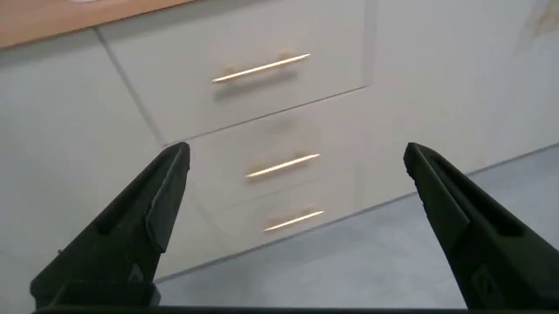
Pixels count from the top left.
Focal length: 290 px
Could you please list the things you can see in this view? I can see white drawers, gold bar handles, a wooden countertop, a grey floor and two black gripper fingers.
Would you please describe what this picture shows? A robot's or hand-held gripper's two black fingers are in front of a white cabinet with drawers, gold bar handles and a wooden top, standing over a grey floor.
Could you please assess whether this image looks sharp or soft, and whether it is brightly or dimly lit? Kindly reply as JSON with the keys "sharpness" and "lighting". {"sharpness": "soft", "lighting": "bright"}
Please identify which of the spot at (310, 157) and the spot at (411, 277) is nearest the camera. The spot at (310, 157).
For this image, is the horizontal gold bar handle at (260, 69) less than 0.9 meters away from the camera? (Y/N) Y.
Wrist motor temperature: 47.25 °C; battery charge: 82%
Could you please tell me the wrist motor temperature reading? The wrist motor temperature is 47.25 °C.
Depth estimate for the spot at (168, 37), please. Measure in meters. 0.390 meters.
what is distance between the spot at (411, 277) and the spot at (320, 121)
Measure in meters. 0.532 meters.
